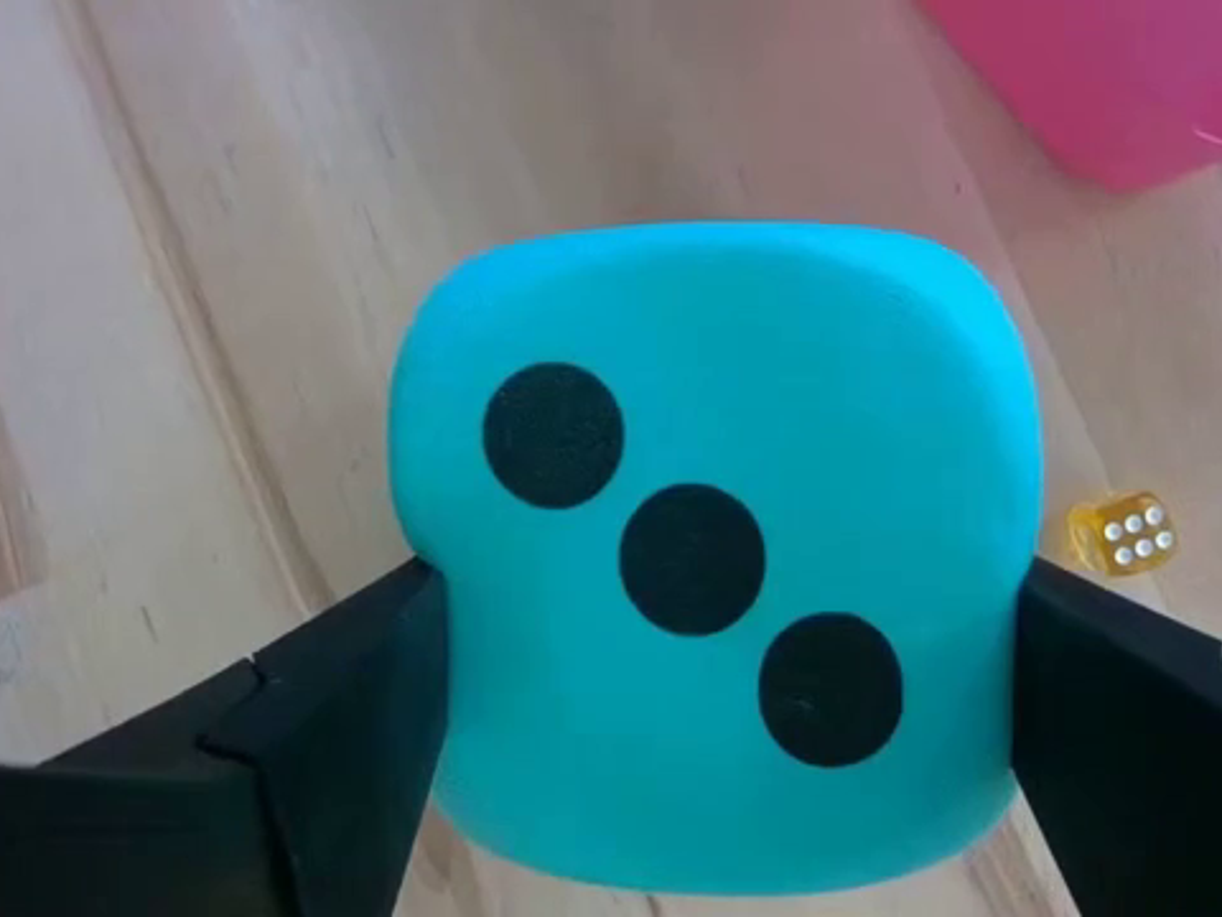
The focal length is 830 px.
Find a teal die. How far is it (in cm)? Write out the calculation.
Position in the image: (709, 551)
Opposite edges: (428, 559), (1029, 559)
Apparent size = 1029 - 428 = 601 px
Actual size ≈ 6.8 cm
Depth = focal length · actual size / apparent size = 830 · 6.8 / 601 = 9.4 cm
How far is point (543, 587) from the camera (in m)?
0.10
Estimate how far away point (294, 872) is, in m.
0.07
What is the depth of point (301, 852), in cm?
6.5
